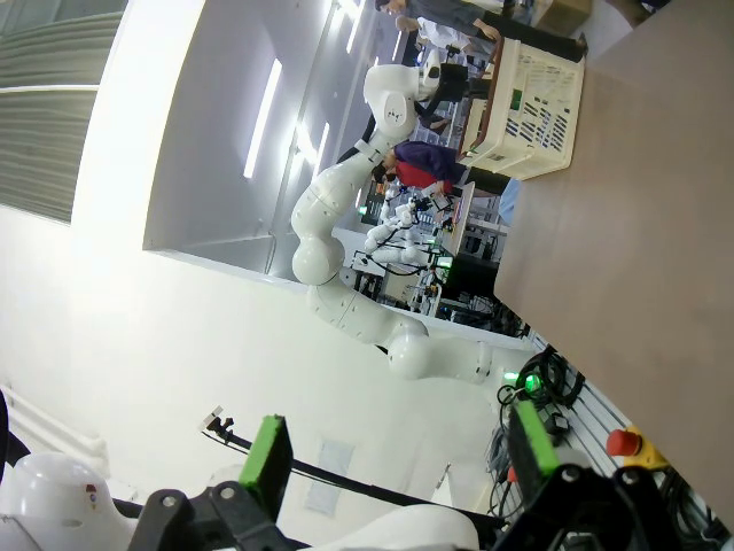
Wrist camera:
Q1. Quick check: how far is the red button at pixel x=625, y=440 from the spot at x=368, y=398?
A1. around 5.0 feet

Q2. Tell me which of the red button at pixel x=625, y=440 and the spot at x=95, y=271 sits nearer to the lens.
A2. the red button at pixel x=625, y=440

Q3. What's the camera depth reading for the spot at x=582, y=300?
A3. around 2.2 feet

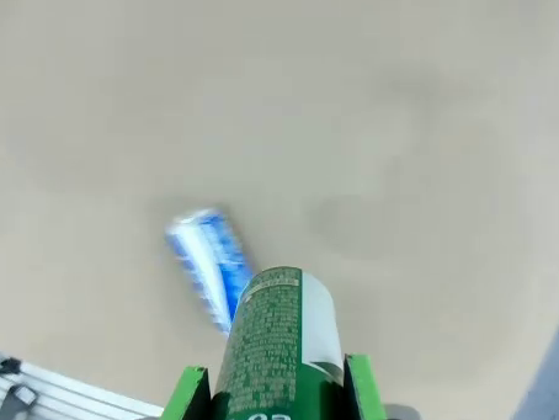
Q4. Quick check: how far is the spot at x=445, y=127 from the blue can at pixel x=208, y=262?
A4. around 0.8 feet

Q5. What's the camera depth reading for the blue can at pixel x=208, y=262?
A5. around 1.2 feet

